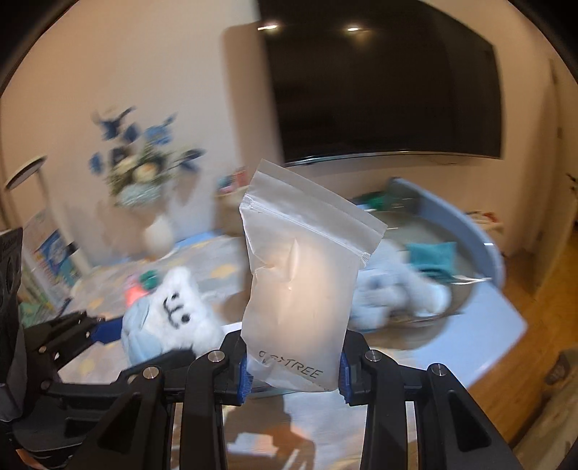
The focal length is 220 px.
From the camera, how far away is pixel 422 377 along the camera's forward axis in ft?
0.21

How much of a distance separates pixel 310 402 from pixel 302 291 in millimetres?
206

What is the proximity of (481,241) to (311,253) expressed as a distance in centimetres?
43.9

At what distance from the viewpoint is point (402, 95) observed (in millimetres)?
405

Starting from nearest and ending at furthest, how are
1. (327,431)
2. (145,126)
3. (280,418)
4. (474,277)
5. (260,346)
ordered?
(260,346) < (327,431) < (280,418) < (474,277) < (145,126)

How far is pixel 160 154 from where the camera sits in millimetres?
424

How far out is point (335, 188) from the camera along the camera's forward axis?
633mm

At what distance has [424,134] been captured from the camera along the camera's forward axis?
475mm

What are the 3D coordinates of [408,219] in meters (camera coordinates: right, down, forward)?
(0.242, -0.076, 0.413)

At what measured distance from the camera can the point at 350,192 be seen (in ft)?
2.14

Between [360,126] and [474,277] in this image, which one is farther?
[360,126]

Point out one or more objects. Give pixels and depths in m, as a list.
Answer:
- grey basin (481, 246): 0.326 m
- frosted zip bag (302, 289): 0.088 m

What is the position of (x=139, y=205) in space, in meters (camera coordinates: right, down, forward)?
(-0.351, -0.117, 0.420)

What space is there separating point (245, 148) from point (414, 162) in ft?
1.81

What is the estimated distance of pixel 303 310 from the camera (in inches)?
3.40

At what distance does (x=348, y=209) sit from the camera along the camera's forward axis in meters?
0.09

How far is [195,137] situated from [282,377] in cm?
56.4

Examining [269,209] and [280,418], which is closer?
[269,209]
